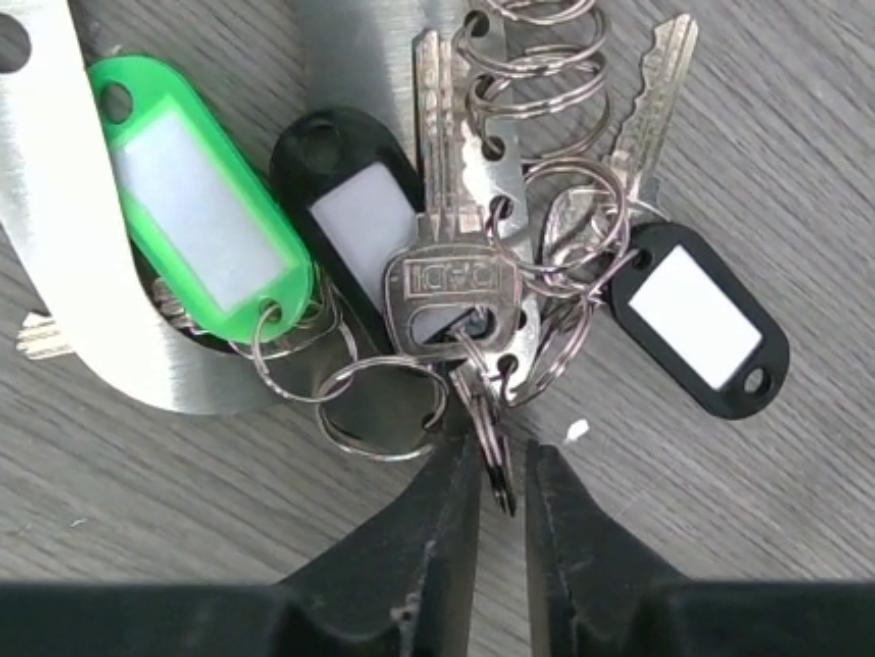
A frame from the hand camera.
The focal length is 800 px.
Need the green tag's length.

0.049 metres

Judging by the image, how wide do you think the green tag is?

0.022 metres

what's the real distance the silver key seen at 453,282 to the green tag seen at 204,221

0.041 metres

